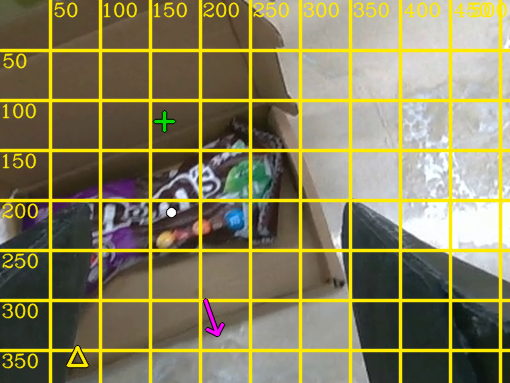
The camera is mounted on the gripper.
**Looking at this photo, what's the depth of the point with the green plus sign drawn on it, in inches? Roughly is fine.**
9

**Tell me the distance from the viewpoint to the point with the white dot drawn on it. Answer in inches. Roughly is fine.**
9

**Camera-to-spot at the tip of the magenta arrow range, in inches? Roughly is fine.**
9

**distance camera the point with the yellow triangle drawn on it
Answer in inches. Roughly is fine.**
10

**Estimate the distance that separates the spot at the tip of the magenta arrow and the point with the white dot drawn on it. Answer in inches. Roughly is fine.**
2

